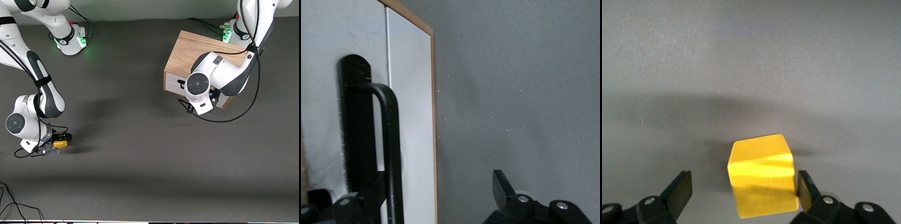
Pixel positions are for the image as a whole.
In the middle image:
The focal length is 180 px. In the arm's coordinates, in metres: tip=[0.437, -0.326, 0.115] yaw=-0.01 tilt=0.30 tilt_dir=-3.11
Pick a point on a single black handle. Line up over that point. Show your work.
Single black handle: at (389, 140)
Where the gripper would land: (469, 145)
Error right in the image ≈ -0.021 m
Error up in the image ≈ 0.048 m
Image right, in the arm's axes = (cos(yaw), sin(yaw)) = (cos(-0.01), sin(-0.01)) = (1.000, -0.010)
Image up, in the arm's axes = (-sin(yaw), cos(yaw)) = (0.010, 1.000)
Move = error right × image right + error up × image up = -0.021 × (1.000, -0.010) + 0.048 × (0.010, 1.000) = (-0.021, 0.048) m
Goal = tip + move = (0.437, -0.326) + (-0.021, 0.048) = (0.416, -0.278) m
Length of the move = √((-0.021)² + 0.048²) = 0.052 m
Lined up to begin with (within 0.02 m)? 0.052 ≥ 0.02, so no
